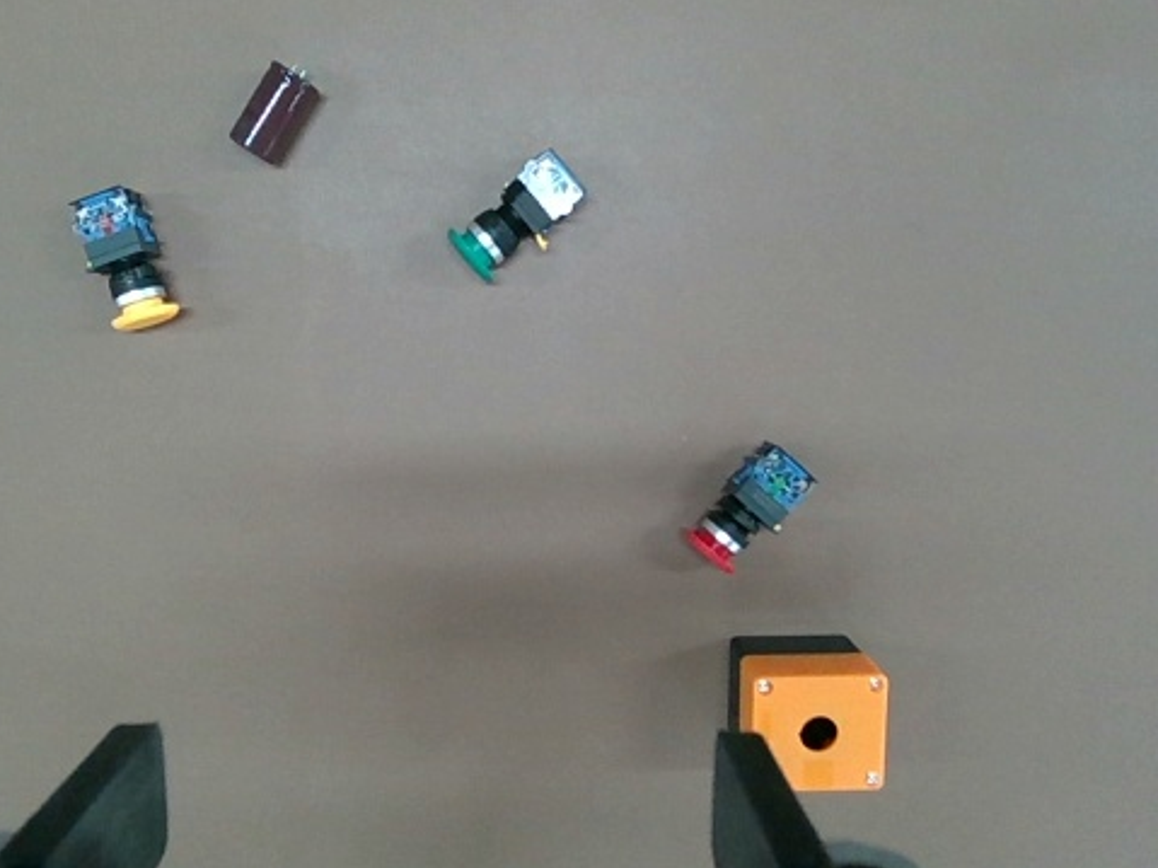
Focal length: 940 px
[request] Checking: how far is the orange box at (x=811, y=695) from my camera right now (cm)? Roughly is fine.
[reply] 54 cm
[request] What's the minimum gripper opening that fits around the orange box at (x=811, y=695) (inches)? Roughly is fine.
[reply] 3 in
